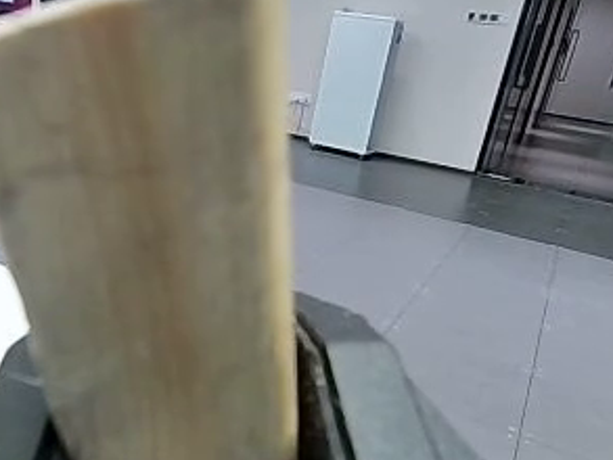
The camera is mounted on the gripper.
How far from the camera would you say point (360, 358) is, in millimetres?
69 mm

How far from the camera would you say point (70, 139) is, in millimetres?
53 mm

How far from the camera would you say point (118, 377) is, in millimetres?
58 mm

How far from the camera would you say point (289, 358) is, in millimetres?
63 mm

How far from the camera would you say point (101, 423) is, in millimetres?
60 mm

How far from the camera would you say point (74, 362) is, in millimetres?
58 mm

